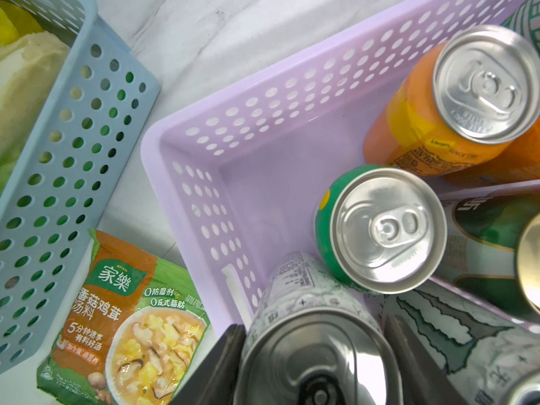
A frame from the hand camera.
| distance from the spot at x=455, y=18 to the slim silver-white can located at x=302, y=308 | 217 millimeters. |
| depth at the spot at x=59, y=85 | 157 millimeters. |
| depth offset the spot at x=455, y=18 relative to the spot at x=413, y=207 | 54 millimeters. |
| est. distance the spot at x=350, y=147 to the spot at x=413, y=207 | 124 millimeters. |
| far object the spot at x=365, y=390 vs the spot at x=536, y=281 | The spot at x=536, y=281. |
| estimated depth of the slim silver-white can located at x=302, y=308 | 71 millimeters. |
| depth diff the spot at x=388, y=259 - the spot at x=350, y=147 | -107 millimeters. |
